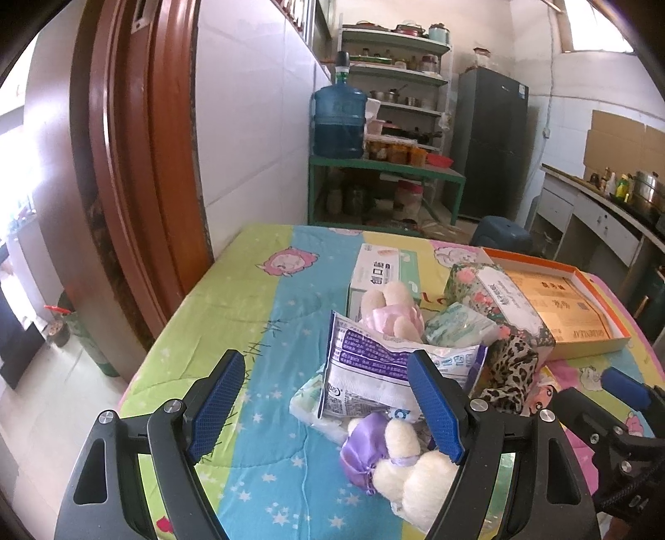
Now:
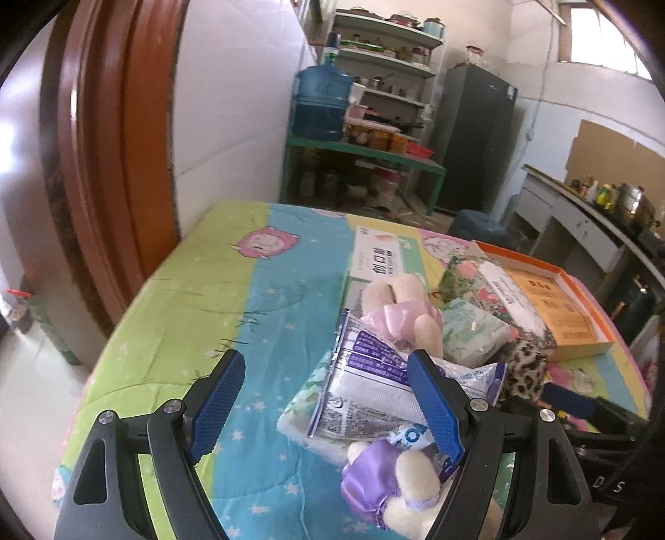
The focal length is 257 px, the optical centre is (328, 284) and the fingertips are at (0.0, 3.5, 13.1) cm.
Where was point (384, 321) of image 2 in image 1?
[373, 323]
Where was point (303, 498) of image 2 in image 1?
[306, 470]
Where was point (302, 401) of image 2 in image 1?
[308, 387]
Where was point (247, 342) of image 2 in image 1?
[270, 345]
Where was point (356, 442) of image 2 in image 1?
[355, 418]
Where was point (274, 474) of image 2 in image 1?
[284, 449]
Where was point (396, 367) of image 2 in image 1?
[380, 361]
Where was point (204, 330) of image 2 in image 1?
[234, 336]
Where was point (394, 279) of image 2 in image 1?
[385, 287]
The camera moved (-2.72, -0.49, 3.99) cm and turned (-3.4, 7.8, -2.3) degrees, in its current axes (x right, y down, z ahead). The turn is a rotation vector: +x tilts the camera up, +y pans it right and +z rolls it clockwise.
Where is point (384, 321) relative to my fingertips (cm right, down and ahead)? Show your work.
Same point in image 1: (373, 323)
Lens distortion: small
With the camera's turn undone = (373, 323) rotated by (3.4, -7.8, 2.3) degrees = (336, 308)
Shift in x = 336 - 384 = -48 px
Pixels from centre = 336 - 328 = 8 px
Depth = (focal length · move right - pixels from centre · move ahead) / shift = (257 · (-2.72) - 8 · 3.99) / (-48) = (-699.04 - 31.92) / (-48) = -730.96 / (-48) = 15.2 cm
Right of the camera = (x - centre x) · depth / focal length = (384 - 328) · 15.2 / 257 = 3.3 cm
Down from the camera = (y - centre y) · depth / focal length = (321 - 284) · 15.2 / 257 = 2.2 cm
From the fingertips = (right, down, depth) - fingertips = (3.3, 2.2, 15.2) - (0.0, 3.5, 13.1) = (3.3, -1.3, 2.1) cm
Between the fingers? no
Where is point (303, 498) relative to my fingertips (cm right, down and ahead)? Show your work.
Same point in image 1: (306, 470)
Lens distortion: too large to triangulate
Estimated depth ≈ 11.6 cm
Right of the camera ≈ -1.5 cm
Down from the camera ≈ 13.1 cm
From the fingertips = (right, down, depth) - fingertips = (-1.5, 13.1, 11.6) - (0.0, 3.5, 13.1) = (-1.5, 9.6, -1.5) cm
Between the fingers? no
